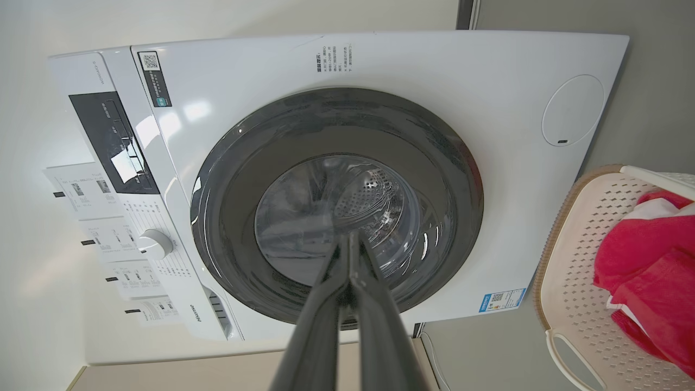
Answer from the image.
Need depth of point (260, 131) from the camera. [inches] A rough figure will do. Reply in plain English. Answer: Maybe 13 in.
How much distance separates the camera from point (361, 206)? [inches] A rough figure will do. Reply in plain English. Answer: Close to 19 in.
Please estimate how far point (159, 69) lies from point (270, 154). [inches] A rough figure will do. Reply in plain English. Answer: That's roughly 7 in.
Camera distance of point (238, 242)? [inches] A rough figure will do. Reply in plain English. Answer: Roughly 17 in.
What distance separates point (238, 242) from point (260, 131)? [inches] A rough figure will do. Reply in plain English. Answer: Around 8 in.
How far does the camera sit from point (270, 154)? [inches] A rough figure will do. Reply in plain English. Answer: It's roughly 14 in from the lens.
